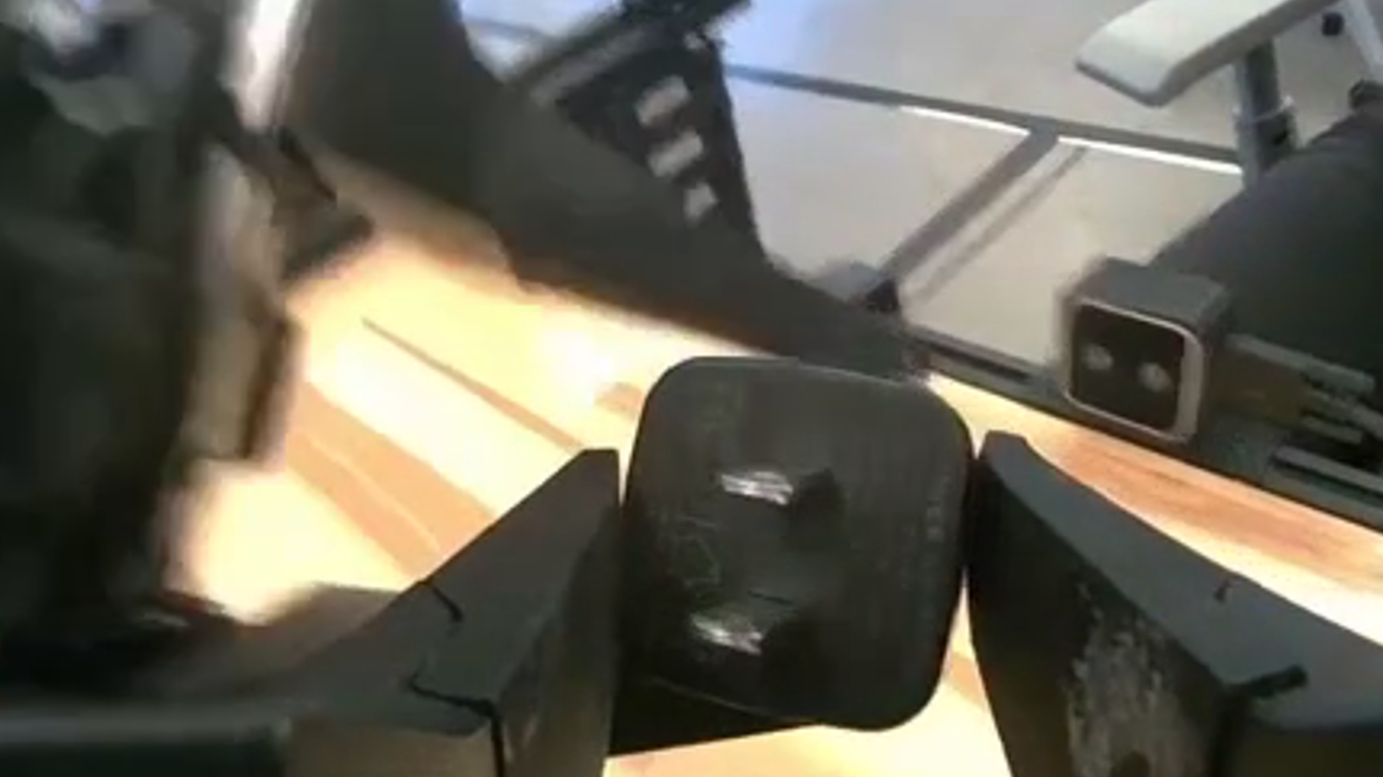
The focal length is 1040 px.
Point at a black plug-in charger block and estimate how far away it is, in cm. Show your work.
Location: (790, 541)
Edge pixels: (784, 726), (803, 364)
Size in pixels = √((803 − 784)² + (726 − 364)²) = 362 px
True size ≈ 3.3 cm
Distance from the camera = focal length × true size ÷ size in pixels = 1040 × 3.3 ÷ 362 = 9.5 cm
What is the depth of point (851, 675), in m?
0.09
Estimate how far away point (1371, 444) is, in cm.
29.7
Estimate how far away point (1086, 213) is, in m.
1.89
